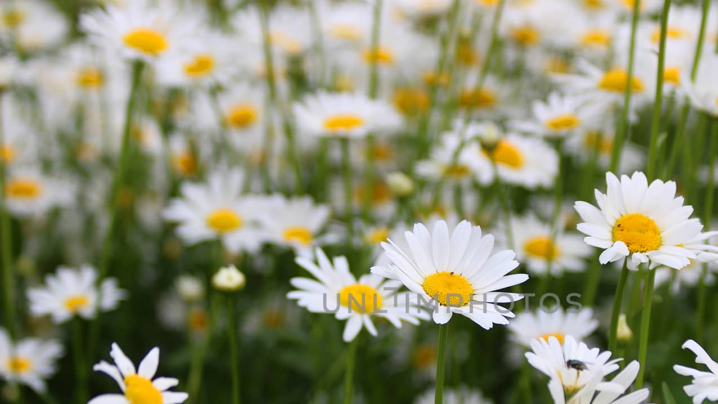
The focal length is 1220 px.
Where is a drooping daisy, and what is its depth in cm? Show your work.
Position in the image: (455, 271)
Edge pixels: (383, 244), (522, 297)
Size in the image = sqrt((522 - 383)^2 + (297 - 244)^2) = 149 px
True size: about 4.4 cm
Distance from the camera = focal length * true size / size in the image = 1220 * 4.4 / 149 = 36.0 cm
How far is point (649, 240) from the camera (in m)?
0.36
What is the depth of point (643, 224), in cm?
36.4
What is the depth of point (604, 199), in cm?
36.0
